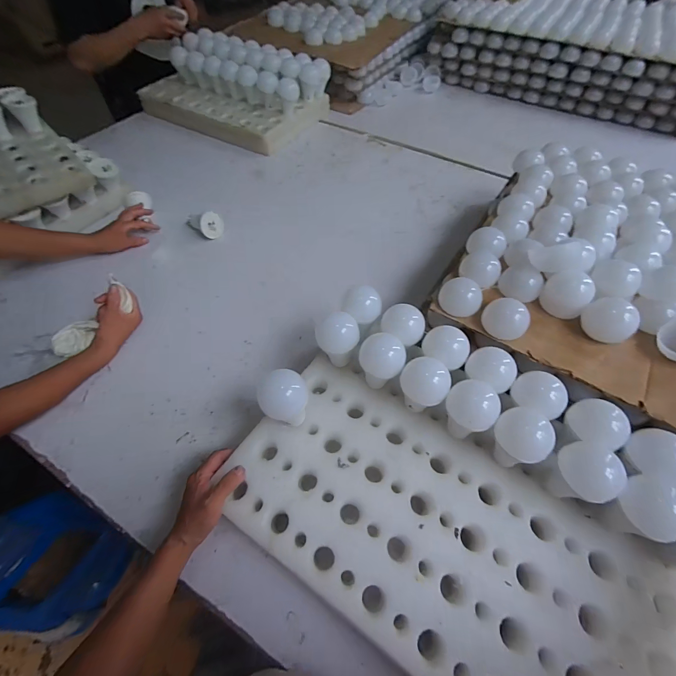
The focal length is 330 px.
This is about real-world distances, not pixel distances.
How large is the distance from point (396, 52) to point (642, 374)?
151.6cm

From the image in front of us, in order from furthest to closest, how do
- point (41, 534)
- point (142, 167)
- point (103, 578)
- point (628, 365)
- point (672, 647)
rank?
point (142, 167), point (103, 578), point (41, 534), point (628, 365), point (672, 647)

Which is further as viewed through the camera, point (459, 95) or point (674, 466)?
point (459, 95)

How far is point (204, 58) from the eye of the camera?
1.100 m

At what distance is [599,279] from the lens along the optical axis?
53.0 cm

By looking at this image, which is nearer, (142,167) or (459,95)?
(142,167)

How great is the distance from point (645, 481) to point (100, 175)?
119.7cm

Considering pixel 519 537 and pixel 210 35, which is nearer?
pixel 519 537

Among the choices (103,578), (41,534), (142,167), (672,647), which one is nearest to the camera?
(672,647)

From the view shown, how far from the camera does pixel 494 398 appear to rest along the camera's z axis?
1.418 ft

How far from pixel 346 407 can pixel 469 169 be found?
907mm

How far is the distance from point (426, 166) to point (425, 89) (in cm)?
59.8

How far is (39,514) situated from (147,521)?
465mm

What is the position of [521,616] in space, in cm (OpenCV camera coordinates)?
(20.6, 31.3, 37.6)

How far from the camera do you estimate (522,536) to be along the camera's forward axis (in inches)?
16.51

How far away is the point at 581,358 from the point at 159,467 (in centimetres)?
65.9

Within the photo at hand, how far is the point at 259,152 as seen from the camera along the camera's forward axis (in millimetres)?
1051

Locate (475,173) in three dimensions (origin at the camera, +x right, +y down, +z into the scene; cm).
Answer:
(42.0, -50.5, 102.5)

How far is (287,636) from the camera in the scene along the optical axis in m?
0.416

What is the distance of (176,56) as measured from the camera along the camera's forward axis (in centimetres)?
113.5

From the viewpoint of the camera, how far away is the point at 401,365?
0.471 meters

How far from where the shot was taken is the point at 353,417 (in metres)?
0.510

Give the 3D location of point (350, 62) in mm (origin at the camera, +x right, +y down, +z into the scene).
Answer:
(45, -993, 1203)
